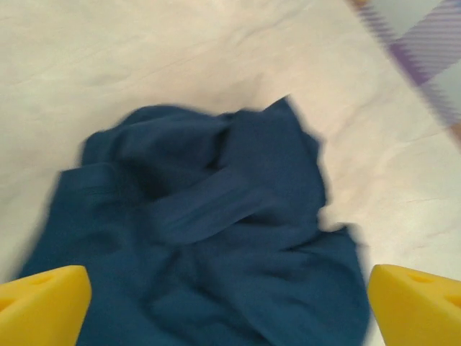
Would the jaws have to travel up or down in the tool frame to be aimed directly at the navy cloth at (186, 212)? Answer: Shift down.
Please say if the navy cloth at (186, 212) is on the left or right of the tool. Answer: Going by the photo, left.
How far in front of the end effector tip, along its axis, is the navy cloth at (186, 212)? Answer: Approx. 8.9 cm.
